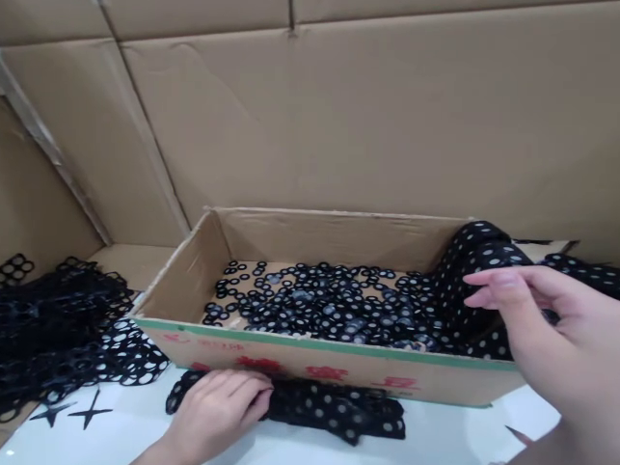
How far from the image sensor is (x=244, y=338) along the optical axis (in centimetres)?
27.0

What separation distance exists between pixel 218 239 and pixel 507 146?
0.46m

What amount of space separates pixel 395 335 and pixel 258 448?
0.825ft

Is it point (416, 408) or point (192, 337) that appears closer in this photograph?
point (192, 337)

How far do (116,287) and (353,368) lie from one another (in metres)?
0.47

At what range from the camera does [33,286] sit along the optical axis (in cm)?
46.4

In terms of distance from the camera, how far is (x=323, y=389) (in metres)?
0.32

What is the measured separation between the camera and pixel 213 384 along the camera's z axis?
26.7 centimetres

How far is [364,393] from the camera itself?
33.7 centimetres

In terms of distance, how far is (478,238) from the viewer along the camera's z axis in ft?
1.42

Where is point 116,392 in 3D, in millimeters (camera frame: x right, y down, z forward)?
(-257, 280, 339)

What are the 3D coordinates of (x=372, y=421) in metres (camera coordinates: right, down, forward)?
(0.073, 0.284, 0.315)

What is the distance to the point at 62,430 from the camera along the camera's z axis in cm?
29.0

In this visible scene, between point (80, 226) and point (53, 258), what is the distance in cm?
9.9

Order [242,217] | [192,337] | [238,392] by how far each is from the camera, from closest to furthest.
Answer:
[238,392]
[192,337]
[242,217]

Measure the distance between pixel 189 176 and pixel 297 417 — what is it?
0.49 metres

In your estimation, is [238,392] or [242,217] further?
[242,217]

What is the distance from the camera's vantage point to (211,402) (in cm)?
24.3

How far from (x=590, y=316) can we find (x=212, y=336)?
0.28m

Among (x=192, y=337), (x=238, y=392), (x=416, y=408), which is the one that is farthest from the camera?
(x=416, y=408)

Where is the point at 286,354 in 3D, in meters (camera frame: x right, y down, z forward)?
(-0.024, 0.168, 0.293)

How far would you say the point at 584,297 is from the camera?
0.17 m
